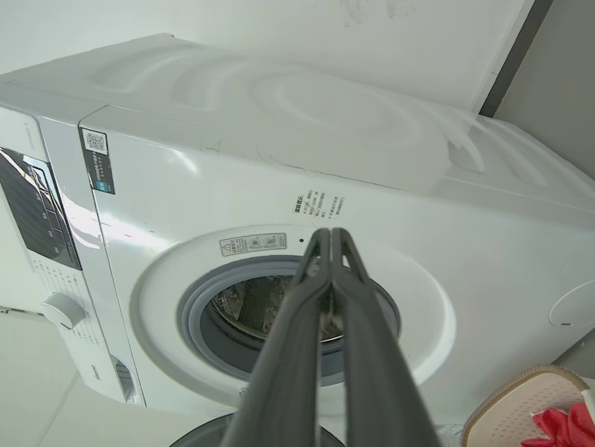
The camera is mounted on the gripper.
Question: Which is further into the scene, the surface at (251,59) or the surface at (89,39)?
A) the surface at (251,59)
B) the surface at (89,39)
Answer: B)

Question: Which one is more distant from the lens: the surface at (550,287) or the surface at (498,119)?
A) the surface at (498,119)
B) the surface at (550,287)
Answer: A)

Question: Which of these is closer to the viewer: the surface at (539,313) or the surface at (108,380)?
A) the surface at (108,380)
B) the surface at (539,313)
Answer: B)

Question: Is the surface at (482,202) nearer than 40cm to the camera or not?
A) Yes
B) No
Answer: A)

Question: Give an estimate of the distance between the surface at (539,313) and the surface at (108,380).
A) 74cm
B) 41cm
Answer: A)

